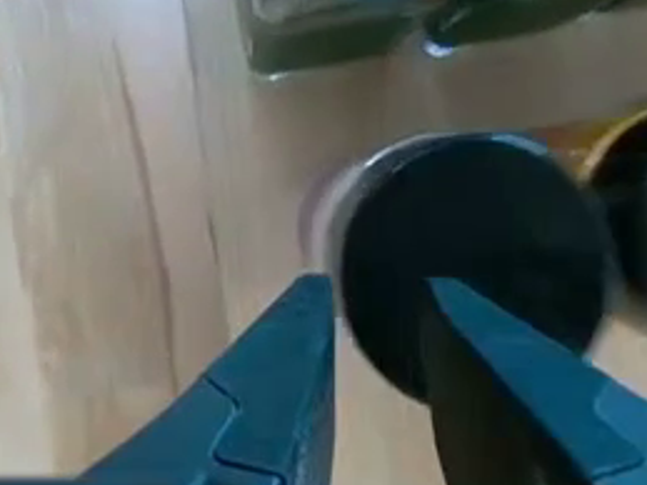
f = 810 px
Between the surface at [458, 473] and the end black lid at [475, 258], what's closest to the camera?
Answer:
Weighing the surface at [458, 473] against the end black lid at [475, 258] for camera distance, the nearer is the surface at [458, 473].
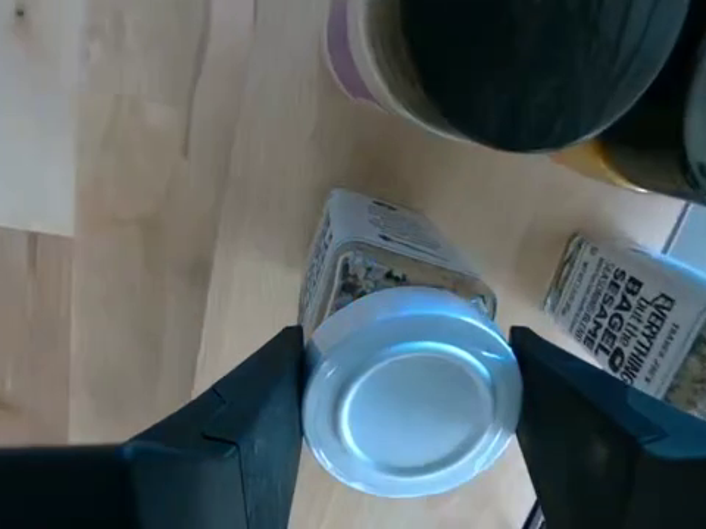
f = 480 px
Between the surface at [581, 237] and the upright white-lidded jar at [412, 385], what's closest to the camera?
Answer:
Weighing the surface at [581, 237] against the upright white-lidded jar at [412, 385] for camera distance, the nearer is the upright white-lidded jar at [412, 385].
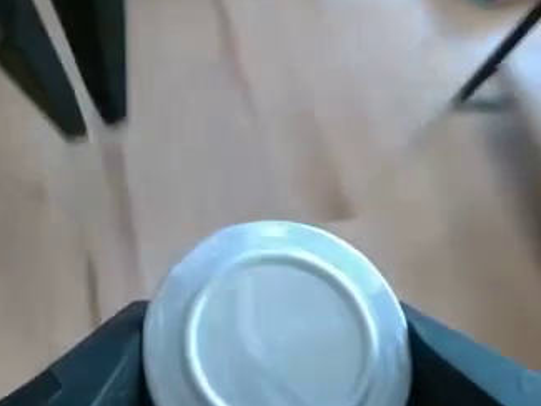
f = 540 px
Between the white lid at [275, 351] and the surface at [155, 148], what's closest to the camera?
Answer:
Weighing the white lid at [275, 351] against the surface at [155, 148] for camera distance, the nearer is the white lid at [275, 351].
